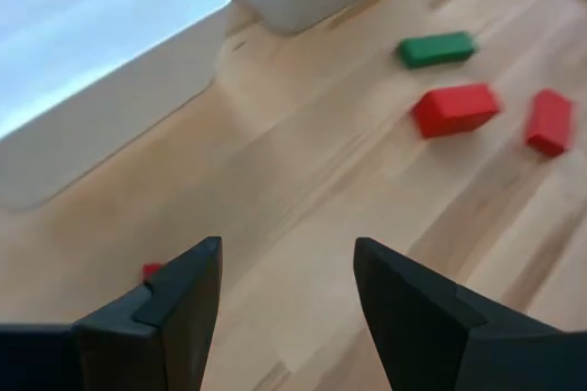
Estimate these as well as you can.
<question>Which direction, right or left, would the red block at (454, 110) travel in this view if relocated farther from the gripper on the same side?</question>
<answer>Right</answer>
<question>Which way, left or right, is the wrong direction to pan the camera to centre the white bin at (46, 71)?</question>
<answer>Right</answer>
